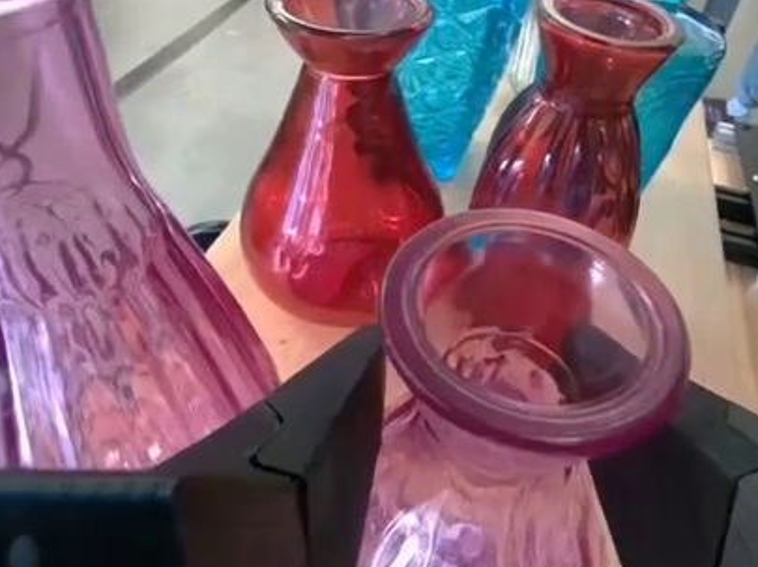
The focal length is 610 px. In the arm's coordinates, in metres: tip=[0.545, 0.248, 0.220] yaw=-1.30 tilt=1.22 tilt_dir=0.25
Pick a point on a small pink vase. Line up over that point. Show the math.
Small pink vase: at (530, 347)
Going straight down, the gripper lands at: (486, 354)
Gap right in the picture ≈ 0.004 m
Gap up in the picture ≈ -0.012 m
Picture right, in the arm's axes = (cos(yaw), sin(yaw)) = (cos(-1.30), sin(-1.30)) = (0.267, -0.964)
Picture up, in the arm's axes = (-sin(yaw), cos(yaw)) = (0.964, 0.267)
Move = gap right × picture right + gap up × picture up = 0.004 × (0.267, -0.964) + (-0.012) × (0.964, 0.267) = (-0.011, -0.007) m
Target = tip + move = (0.545, 0.248) + (-0.011, -0.007) = (0.534, 0.241) m
Distance to move = √((-0.011)² + (-0.007)²) = 0.013 m
Lined up to begin with (within 0.02 m)? 0.013 < 0.02, so yes
